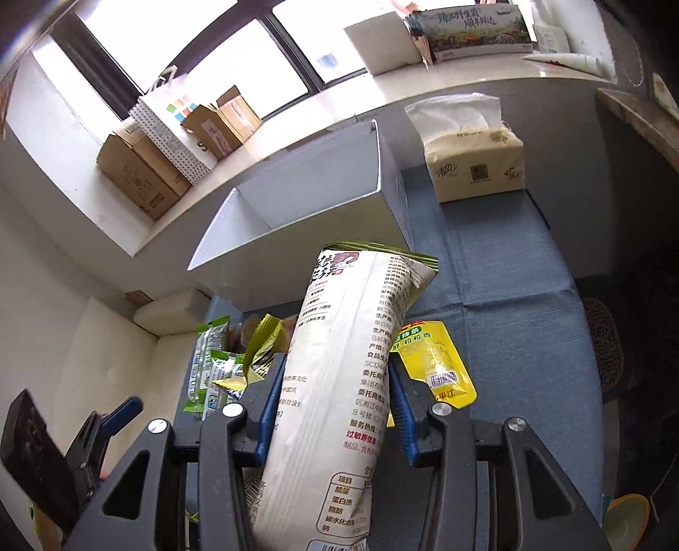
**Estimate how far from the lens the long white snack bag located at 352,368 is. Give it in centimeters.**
8.8cm

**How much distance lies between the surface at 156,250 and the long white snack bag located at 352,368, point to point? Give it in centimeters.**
89.4cm

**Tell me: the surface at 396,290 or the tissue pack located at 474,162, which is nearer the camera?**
the surface at 396,290

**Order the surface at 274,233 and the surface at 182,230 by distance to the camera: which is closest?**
the surface at 274,233

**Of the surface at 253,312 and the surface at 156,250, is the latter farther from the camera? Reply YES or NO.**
YES

